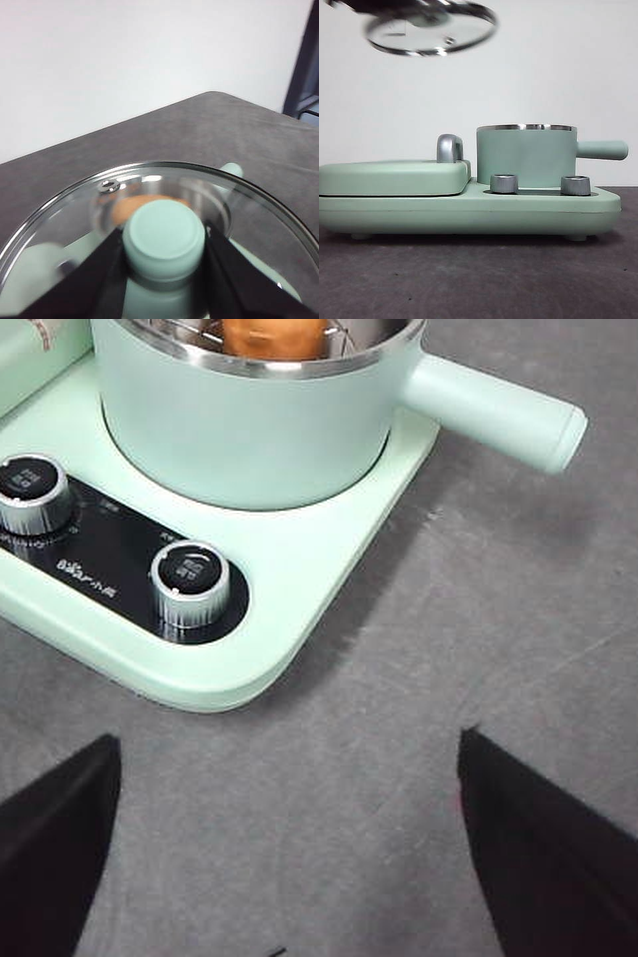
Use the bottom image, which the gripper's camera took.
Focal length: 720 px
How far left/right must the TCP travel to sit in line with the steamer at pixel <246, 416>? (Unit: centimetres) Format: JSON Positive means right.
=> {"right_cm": -1.8}
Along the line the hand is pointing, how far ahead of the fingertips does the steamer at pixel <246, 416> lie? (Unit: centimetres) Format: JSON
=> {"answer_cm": 20.1}
